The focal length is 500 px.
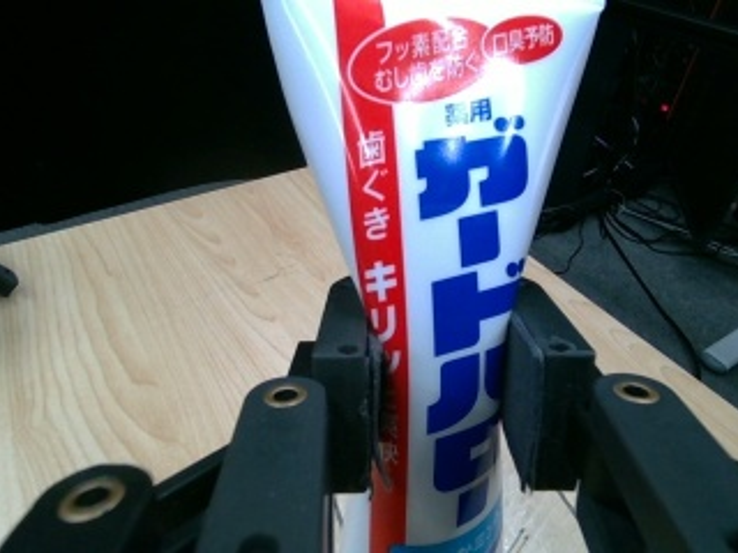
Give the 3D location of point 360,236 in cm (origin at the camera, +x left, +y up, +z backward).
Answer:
(0.1, 0.6, -7.8)

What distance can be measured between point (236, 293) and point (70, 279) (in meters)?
0.140

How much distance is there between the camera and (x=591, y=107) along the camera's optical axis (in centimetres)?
139.8

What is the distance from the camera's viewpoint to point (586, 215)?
5.447 feet

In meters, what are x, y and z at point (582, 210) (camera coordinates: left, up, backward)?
(-0.708, 0.218, -1.629)

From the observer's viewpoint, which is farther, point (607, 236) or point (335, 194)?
point (607, 236)

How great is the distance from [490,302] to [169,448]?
0.294m

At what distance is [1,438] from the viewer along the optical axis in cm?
31.9

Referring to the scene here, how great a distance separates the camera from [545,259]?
1.516 metres

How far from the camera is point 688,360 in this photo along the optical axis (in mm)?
1228

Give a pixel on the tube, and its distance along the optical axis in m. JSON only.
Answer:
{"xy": [446, 208], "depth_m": 0.075}

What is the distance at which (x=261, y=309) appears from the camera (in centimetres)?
41.0

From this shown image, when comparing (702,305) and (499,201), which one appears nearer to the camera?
(499,201)

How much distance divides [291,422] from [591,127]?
1601 mm

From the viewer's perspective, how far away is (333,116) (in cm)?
7.2

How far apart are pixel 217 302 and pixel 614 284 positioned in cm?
133.2

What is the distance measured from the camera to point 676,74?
5.083 feet

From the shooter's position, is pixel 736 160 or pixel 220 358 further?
pixel 736 160
